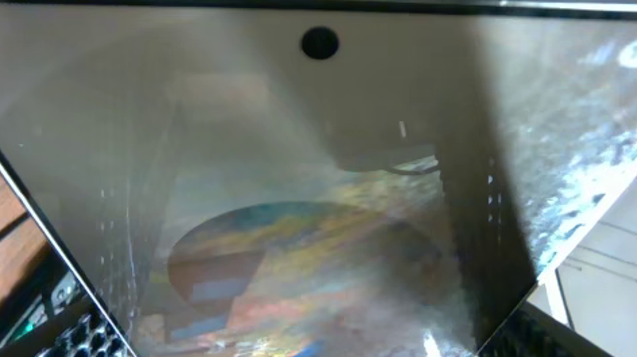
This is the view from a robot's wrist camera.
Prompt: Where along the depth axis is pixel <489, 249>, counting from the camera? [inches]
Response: 2.8 in

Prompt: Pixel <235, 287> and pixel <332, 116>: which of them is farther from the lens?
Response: pixel <235, 287>

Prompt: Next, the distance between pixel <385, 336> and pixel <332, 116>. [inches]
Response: 2.2 in

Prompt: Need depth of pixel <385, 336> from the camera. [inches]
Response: 3.6 in

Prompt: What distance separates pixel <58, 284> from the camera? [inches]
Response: 15.3 in

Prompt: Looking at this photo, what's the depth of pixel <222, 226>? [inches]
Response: 2.6 in

